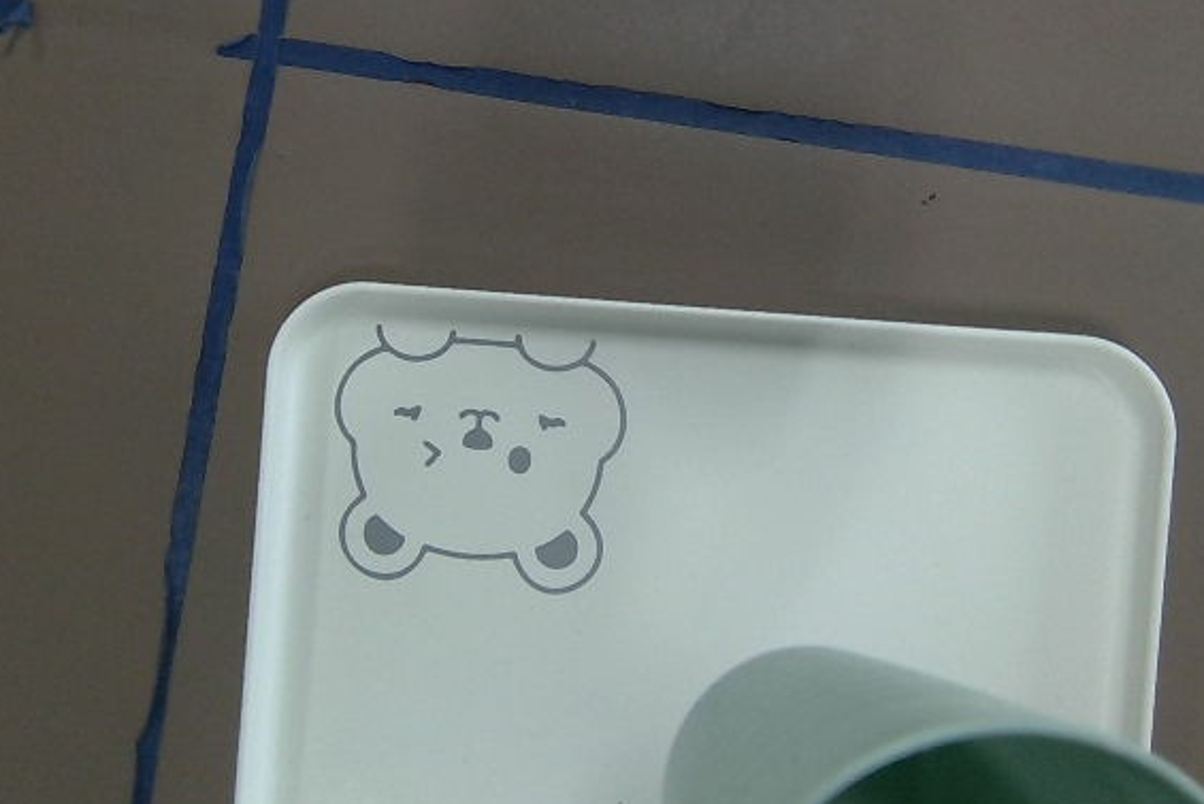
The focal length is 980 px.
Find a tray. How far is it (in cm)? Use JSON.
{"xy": [546, 512], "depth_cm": 35.0}
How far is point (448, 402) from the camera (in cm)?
35.1
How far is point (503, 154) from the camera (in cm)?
35.2
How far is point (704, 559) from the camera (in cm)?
34.8
